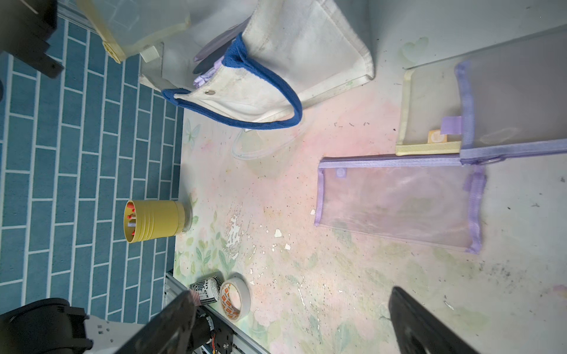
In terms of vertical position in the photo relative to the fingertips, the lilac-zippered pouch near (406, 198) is further up.
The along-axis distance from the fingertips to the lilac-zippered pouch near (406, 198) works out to 19.3cm.
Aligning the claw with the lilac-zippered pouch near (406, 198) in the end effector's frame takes 17.6cm to the right and 6.2cm down.
